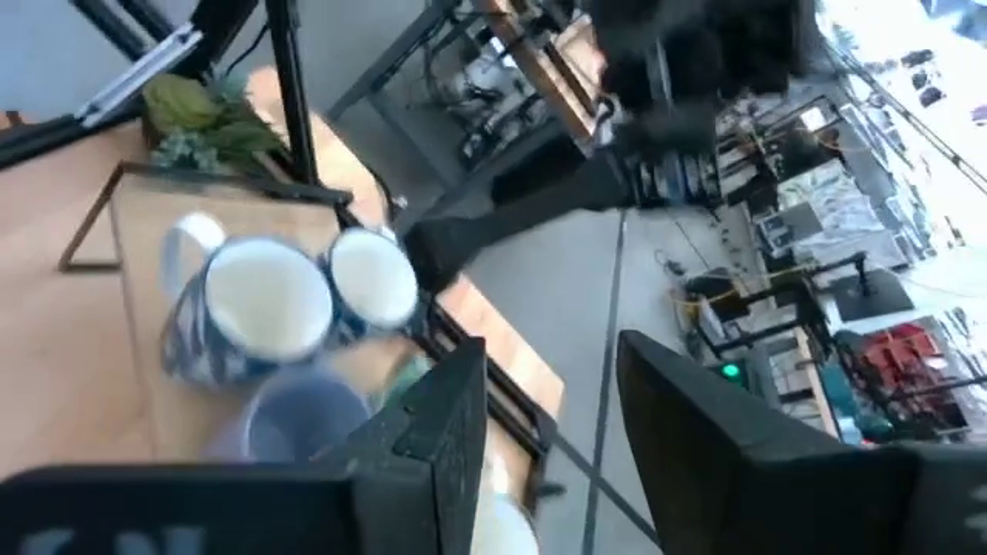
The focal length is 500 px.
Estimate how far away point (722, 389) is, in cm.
7.5
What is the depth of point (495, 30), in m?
1.576
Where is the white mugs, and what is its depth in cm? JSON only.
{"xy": [272, 301], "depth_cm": 30.9}
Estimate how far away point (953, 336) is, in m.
3.215
